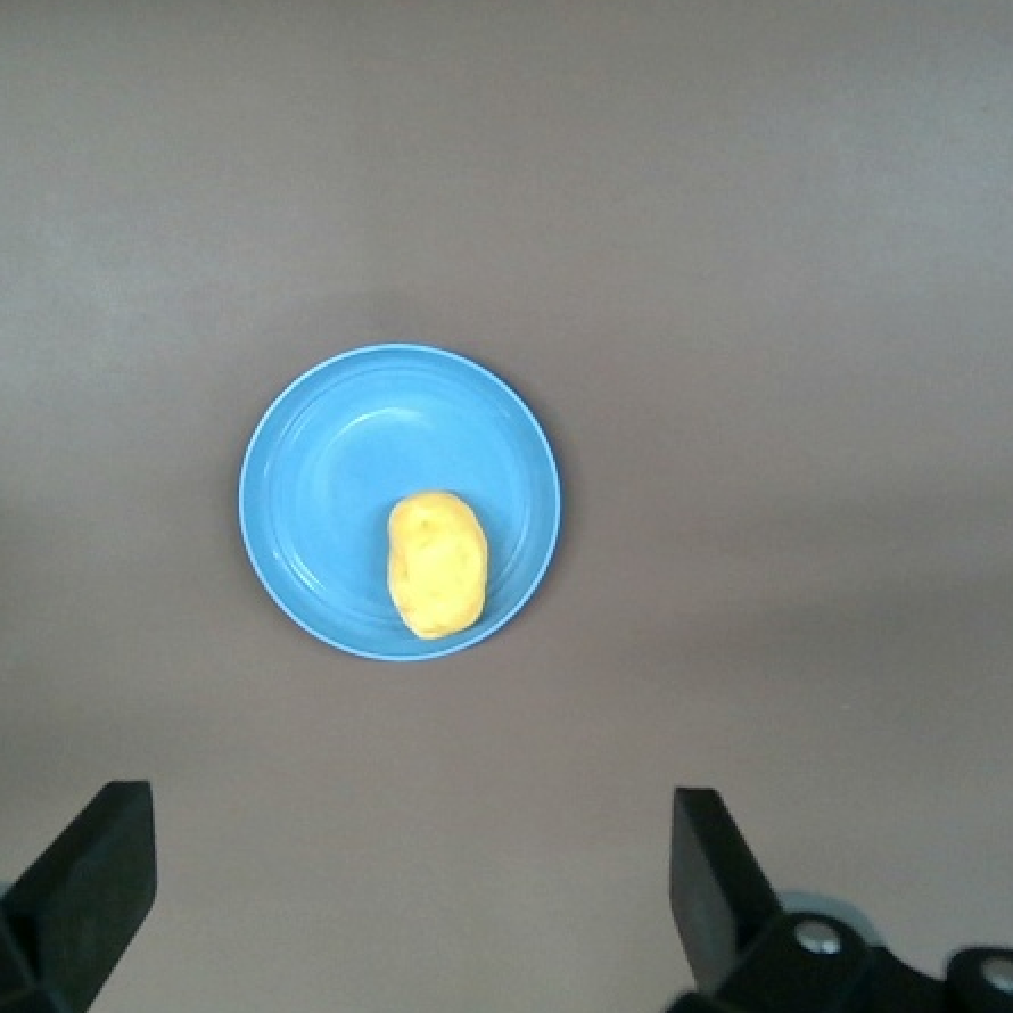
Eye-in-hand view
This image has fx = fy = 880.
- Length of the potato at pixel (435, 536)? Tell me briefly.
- 8.7 centimetres, roughly.
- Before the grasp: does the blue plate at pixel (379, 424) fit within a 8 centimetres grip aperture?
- Nope
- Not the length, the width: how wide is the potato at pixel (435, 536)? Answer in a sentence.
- It's about 5.9 centimetres across.
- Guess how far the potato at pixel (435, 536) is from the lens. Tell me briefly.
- Depth: 52.6 centimetres.
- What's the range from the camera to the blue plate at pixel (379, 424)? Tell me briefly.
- Approximately 55.7 centimetres.
